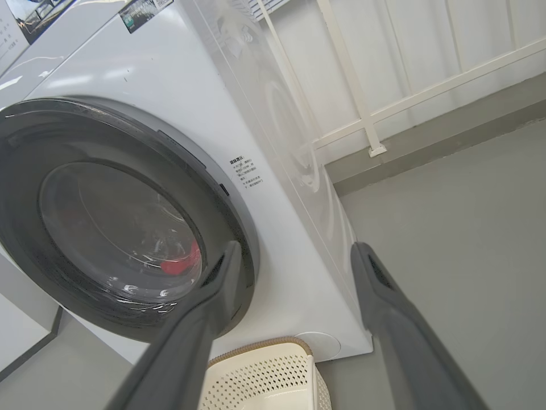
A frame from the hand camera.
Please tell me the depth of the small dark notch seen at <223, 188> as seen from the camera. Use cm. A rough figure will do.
39 cm.
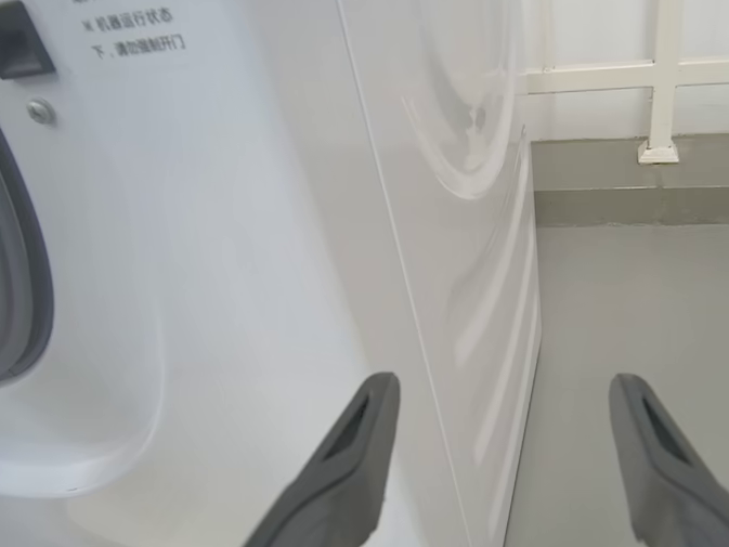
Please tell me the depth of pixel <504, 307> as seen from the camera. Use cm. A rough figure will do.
45 cm.
